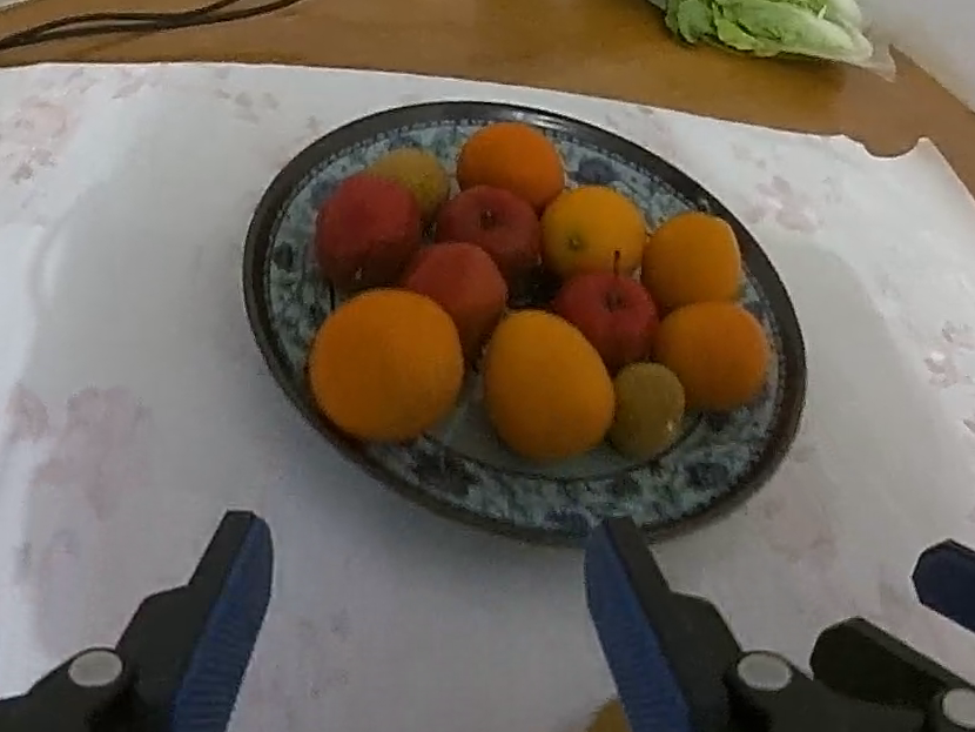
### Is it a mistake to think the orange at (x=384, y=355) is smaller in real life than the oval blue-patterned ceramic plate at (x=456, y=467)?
no

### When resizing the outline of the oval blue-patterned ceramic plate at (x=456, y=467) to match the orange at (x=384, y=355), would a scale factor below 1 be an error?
no

